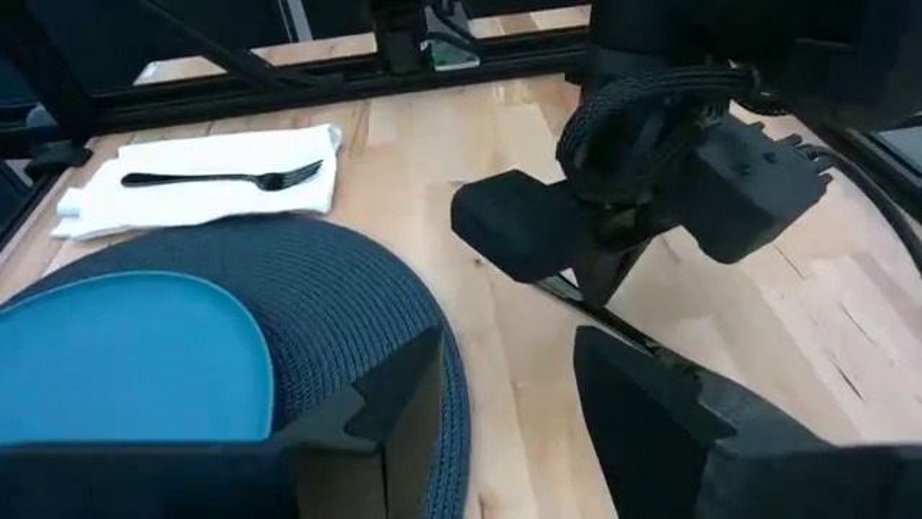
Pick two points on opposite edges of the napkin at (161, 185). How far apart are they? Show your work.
Physical size: about 26.3 cm
Opposite edges: (62, 196), (336, 166)
Size in pixels = sqrt((336 - 62)^2 + (196 - 166)^2) = 276 px
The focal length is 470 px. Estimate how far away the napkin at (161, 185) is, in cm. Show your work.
Depth = focal length * physical size / size in pixels = 470 * 26.3 / 276 = 44.8 cm
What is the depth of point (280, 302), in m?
0.331
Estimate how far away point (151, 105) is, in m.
0.532
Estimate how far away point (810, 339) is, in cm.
28.1
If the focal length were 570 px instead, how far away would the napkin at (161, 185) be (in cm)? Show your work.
Depth = focal length * physical size / size in pixels = 570 * 26.3 / 276 = 54.3 cm
